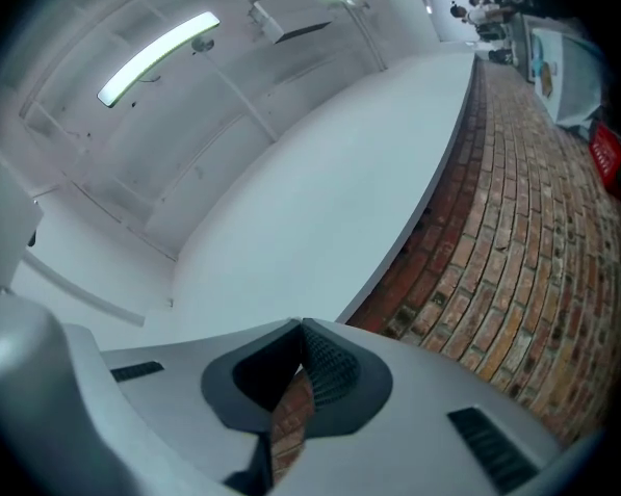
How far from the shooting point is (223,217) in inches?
33.70

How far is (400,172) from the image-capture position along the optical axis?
1.595 ft

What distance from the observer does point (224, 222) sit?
2.702ft

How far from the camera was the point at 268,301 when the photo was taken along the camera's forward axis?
45.7 cm

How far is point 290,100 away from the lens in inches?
42.29

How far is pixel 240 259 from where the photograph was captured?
0.602m

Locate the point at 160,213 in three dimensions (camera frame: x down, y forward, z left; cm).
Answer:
(-25.6, 89.3, 113.5)

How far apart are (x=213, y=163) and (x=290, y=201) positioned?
847 mm

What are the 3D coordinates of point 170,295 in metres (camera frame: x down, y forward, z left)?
(0.292, 0.721, 0.833)

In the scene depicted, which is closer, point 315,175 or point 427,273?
point 427,273

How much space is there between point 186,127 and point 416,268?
5.410 feet

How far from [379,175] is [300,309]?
20.70 inches

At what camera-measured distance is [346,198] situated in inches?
20.86

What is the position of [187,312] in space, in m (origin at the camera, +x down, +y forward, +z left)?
(0.309, 0.595, 0.576)

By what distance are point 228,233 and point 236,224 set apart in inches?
2.55

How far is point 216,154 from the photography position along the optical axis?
3.172 feet

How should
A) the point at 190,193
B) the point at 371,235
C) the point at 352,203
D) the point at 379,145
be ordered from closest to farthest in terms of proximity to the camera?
the point at 371,235 → the point at 352,203 → the point at 379,145 → the point at 190,193

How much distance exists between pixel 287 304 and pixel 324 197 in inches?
15.78

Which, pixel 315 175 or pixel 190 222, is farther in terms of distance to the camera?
pixel 190 222

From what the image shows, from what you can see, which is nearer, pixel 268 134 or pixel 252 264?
pixel 252 264

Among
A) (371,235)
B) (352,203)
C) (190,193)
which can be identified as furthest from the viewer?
(190,193)

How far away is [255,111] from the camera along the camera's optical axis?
3.194 feet

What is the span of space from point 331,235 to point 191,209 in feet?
3.721
